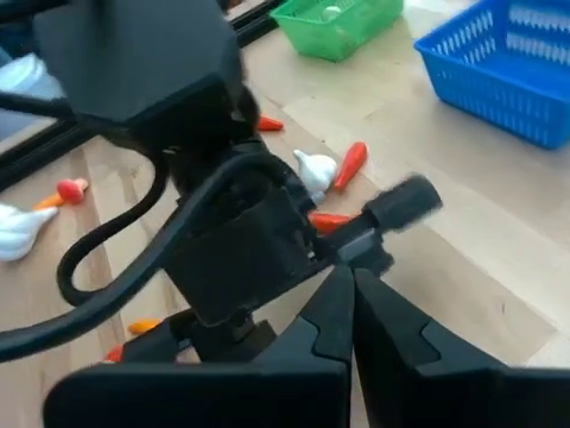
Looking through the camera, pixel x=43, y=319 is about 36 cm away.
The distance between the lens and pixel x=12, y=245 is 42 cm.
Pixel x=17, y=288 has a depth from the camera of 41 cm.
